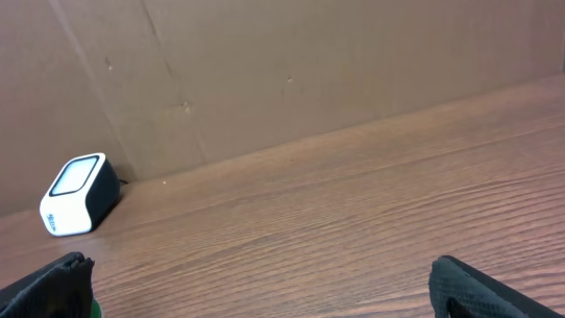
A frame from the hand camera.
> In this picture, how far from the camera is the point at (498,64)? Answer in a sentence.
Measured from the camera, the point at (498,64) is 58.5 cm away.
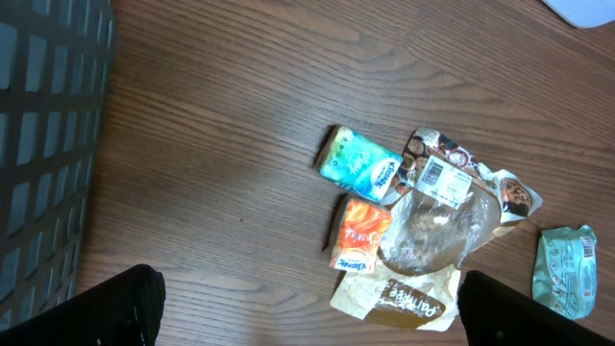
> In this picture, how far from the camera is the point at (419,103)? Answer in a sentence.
Measured from the camera, the point at (419,103) is 33.7 cm away.
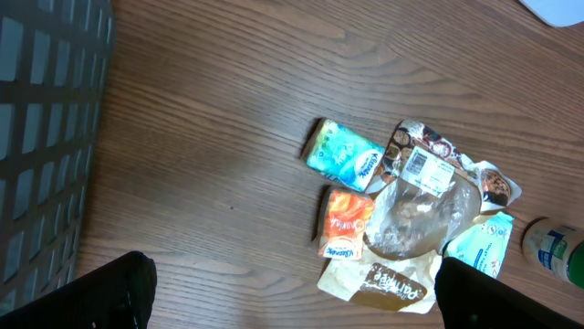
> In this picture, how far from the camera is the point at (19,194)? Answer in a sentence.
Measured from the camera, the point at (19,194) is 16.1 cm away.
